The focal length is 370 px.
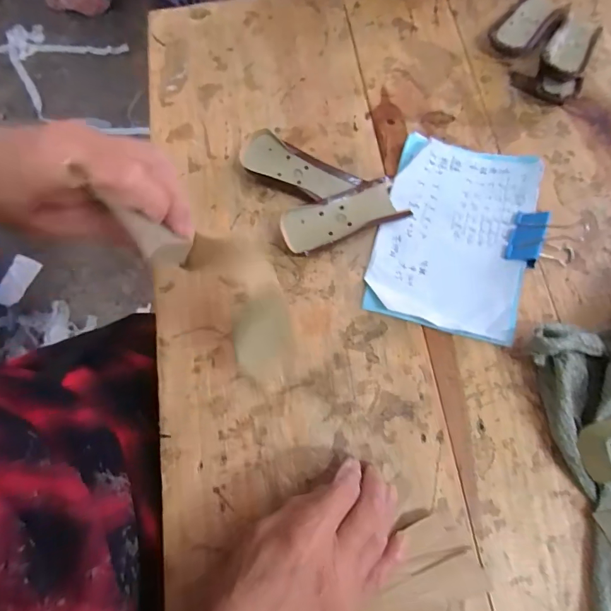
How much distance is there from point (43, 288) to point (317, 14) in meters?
1.080

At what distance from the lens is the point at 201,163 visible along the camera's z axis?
1.248ft

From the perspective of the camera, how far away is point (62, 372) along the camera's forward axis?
354 mm

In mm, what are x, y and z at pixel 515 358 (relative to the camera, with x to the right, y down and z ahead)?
(180, 45, 322)

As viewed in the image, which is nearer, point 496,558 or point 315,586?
point 315,586

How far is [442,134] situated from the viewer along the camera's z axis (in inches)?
15.40

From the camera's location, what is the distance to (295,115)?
0.402m

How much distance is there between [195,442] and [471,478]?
22.4cm

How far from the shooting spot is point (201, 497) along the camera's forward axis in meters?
0.298

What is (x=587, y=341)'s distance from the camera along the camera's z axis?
290 millimetres

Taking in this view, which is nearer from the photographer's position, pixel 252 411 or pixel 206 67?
pixel 252 411

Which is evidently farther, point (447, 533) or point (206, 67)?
point (206, 67)

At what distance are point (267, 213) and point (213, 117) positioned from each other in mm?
131

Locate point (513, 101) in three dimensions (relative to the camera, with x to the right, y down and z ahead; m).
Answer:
(0.224, -0.219, 0.403)

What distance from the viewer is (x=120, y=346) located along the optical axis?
0.405 m

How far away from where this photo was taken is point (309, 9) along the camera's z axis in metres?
0.450

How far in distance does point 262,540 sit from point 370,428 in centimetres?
11.9

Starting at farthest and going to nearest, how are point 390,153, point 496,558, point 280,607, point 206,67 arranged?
point 206,67, point 390,153, point 496,558, point 280,607

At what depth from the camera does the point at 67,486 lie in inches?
8.56

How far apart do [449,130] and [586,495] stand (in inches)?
13.77

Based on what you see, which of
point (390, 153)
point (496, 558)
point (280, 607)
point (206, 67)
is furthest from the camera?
point (206, 67)

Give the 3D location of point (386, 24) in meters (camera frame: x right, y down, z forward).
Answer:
(0.095, -0.328, 0.436)

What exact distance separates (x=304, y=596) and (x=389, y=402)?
0.150 m
